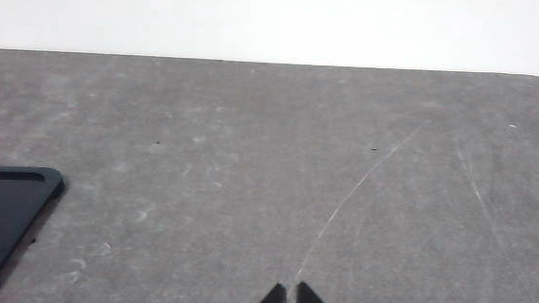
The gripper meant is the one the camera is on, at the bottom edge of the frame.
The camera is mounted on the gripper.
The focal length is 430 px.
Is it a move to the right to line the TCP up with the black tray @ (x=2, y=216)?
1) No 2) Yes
1
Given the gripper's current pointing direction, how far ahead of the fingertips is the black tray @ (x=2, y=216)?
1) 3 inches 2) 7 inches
2
